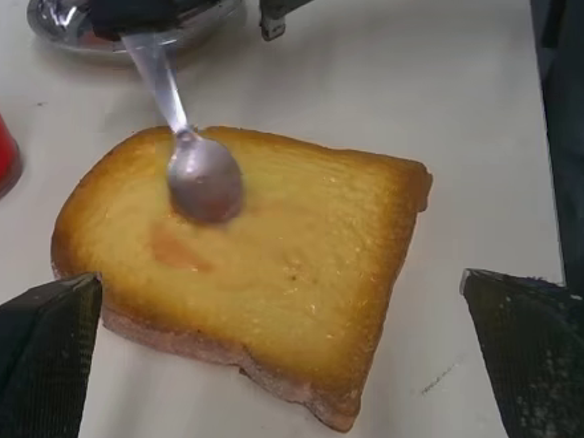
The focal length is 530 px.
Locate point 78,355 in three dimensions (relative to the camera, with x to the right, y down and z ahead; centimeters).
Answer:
(-3.5, 2.3, 8.3)

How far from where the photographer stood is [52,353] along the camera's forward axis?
0.235 ft

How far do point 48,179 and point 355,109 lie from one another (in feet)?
0.517

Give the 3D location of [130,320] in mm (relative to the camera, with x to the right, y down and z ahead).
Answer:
(-56, 36, 177)

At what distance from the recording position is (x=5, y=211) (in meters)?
0.230

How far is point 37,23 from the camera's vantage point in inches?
12.18

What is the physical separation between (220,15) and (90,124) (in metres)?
0.104

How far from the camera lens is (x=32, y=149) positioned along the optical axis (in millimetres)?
259

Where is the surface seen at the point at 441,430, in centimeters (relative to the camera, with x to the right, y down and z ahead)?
(4.7, 6.7, 16.7)

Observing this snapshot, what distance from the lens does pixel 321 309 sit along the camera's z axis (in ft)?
0.576

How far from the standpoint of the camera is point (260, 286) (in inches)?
7.16

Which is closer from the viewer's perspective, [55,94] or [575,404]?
[575,404]

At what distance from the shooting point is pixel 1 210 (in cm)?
23.1

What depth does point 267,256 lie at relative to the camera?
0.190 meters

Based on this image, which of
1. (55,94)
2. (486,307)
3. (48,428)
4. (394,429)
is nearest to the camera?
(48,428)

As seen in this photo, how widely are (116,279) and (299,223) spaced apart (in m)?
0.071

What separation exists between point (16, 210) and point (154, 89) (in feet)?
0.283

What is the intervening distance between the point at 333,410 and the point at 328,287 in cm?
4.2

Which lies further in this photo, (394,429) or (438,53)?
(438,53)

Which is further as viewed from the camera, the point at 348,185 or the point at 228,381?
the point at 348,185

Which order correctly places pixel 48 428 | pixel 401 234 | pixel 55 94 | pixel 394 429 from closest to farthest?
pixel 48 428 → pixel 394 429 → pixel 401 234 → pixel 55 94

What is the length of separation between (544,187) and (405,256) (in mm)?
75

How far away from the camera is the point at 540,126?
26.5 centimetres
